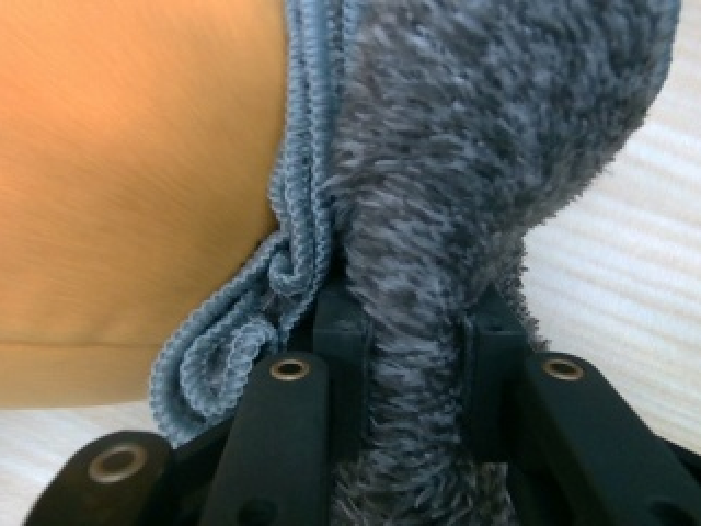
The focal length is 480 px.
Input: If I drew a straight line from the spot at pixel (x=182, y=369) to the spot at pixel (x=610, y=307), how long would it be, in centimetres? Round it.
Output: roughly 13 cm
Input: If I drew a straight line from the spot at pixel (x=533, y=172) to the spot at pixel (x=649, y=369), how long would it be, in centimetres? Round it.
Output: roughly 11 cm
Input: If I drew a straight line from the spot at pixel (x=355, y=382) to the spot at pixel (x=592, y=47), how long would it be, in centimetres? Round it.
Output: roughly 6 cm
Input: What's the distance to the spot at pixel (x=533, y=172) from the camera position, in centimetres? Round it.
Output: roughly 7 cm
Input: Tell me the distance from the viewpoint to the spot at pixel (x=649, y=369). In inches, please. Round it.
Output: roughly 6 in
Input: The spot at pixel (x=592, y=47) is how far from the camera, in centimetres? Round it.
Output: roughly 6 cm
